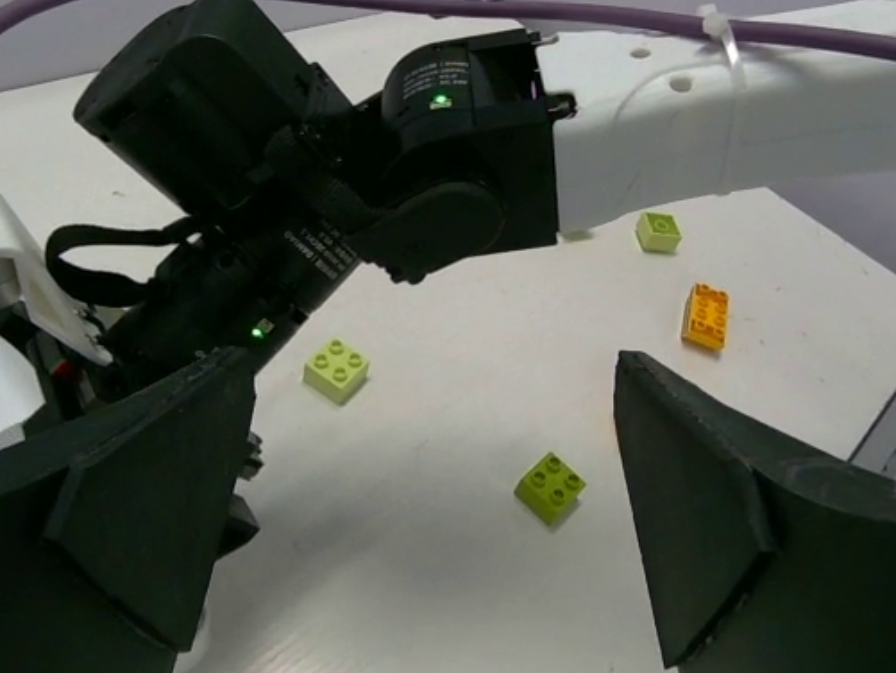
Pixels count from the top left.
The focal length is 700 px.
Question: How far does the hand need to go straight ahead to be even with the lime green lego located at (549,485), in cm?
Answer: 10.4 centimetres

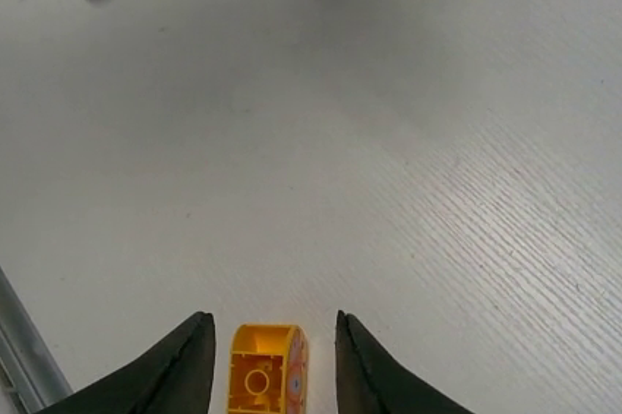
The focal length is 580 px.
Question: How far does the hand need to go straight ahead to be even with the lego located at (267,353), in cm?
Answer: 7.1 centimetres

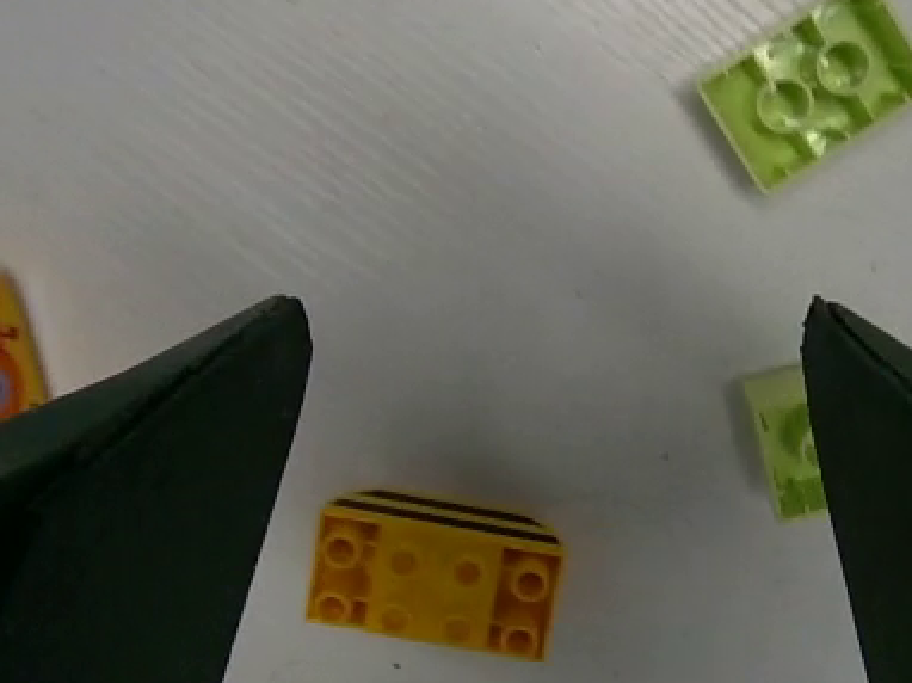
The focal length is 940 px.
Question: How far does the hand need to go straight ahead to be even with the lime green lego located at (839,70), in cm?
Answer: 8.2 centimetres

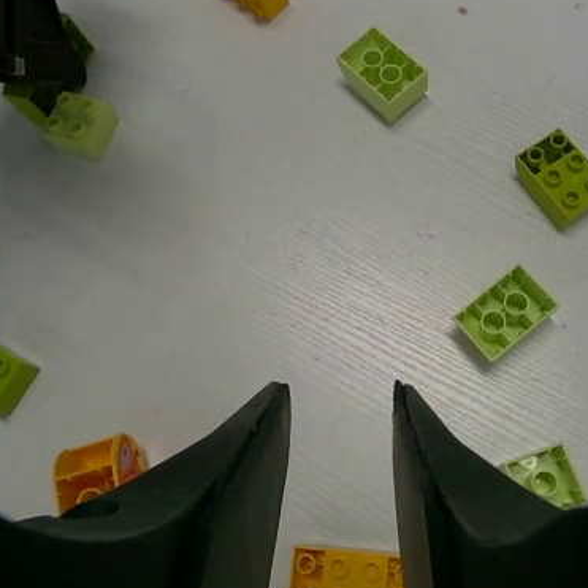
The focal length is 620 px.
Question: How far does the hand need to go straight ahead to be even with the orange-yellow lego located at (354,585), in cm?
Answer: 1.2 centimetres

